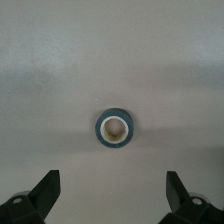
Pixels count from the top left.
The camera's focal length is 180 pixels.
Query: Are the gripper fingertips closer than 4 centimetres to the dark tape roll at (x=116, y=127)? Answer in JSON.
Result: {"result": false}
